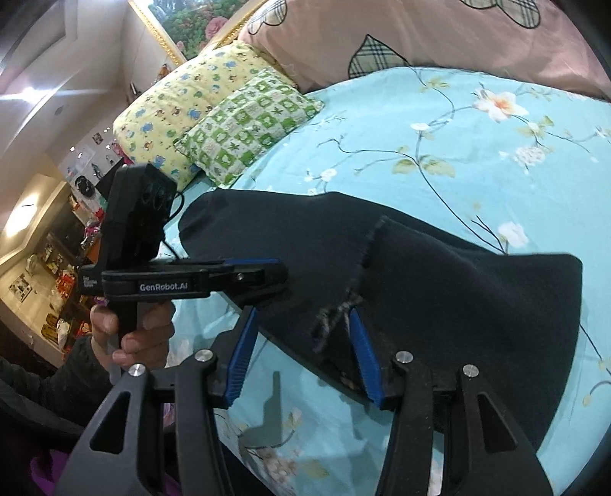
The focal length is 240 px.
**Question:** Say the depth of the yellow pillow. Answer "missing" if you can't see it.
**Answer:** About 50.6 centimetres from the camera.

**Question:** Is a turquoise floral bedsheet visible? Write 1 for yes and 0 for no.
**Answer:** 1

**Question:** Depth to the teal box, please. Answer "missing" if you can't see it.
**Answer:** missing

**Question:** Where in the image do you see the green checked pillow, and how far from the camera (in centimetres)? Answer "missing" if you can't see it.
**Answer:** (244,126), 50.7 centimetres

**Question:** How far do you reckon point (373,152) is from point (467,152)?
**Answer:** Close to 14.1 centimetres.

